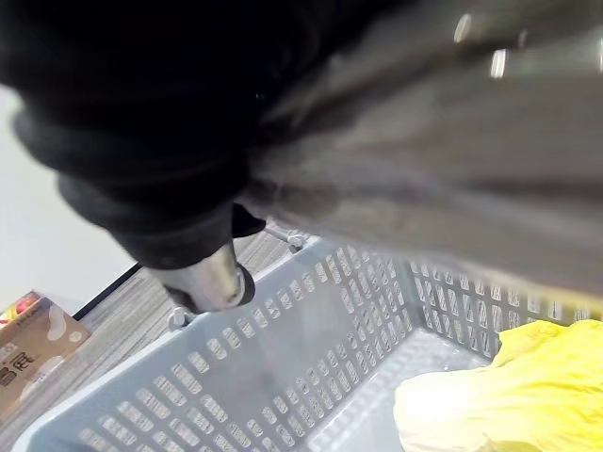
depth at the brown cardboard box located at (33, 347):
1224 mm
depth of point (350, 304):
268 mm
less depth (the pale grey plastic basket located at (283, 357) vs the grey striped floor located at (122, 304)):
The pale grey plastic basket
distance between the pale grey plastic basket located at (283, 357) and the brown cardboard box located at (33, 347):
1537 mm
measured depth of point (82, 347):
1298 mm
